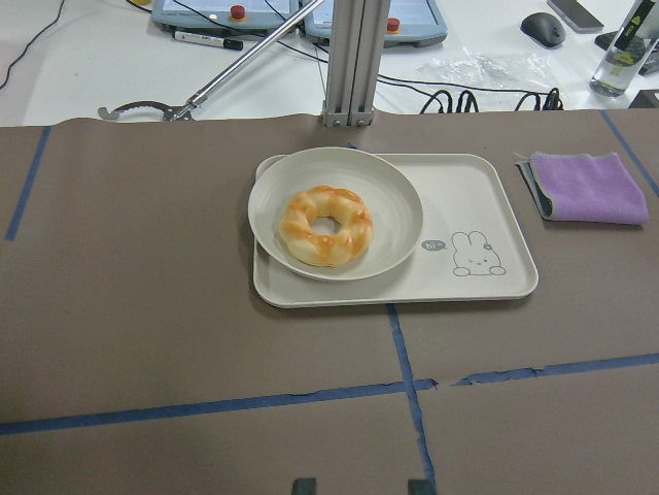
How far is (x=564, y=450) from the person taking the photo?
0.42 meters

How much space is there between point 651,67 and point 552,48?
0.669 ft

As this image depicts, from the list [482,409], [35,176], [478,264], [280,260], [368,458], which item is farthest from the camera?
[35,176]

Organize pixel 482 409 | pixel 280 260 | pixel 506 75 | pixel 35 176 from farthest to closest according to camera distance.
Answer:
1. pixel 506 75
2. pixel 35 176
3. pixel 280 260
4. pixel 482 409

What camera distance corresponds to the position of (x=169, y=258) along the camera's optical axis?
516 mm

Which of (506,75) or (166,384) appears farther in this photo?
(506,75)

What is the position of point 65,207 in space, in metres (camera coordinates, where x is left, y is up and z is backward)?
(0.303, 0.049, -0.547)

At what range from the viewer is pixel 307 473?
39.6 centimetres

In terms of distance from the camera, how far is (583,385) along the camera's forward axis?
46.2 centimetres

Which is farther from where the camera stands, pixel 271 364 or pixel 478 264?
pixel 478 264

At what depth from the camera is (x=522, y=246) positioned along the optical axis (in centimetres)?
55.4

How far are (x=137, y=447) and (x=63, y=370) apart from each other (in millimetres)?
104

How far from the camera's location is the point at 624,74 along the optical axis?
2.994ft

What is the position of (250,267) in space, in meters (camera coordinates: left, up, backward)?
(0.085, -0.019, -0.516)

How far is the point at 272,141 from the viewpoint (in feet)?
2.10

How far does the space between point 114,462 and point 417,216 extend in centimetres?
38.3

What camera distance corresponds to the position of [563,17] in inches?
44.97

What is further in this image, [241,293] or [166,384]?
[241,293]

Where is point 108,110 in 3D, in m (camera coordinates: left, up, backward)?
(0.378, 0.238, -0.817)

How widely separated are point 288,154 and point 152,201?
0.18 meters

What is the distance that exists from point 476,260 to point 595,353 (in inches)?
5.93

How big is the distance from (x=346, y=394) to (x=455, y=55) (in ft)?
2.69

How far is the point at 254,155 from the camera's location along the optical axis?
623 millimetres
